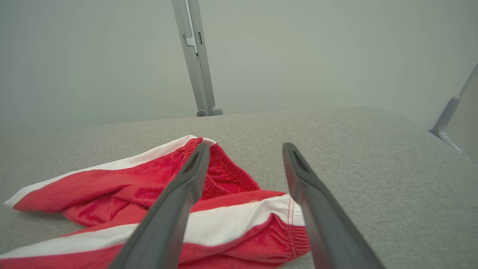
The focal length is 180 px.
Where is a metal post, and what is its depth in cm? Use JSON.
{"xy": [193, 56], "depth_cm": 60.6}
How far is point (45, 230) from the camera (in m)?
0.199
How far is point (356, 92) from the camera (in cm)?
66.4
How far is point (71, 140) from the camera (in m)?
0.363
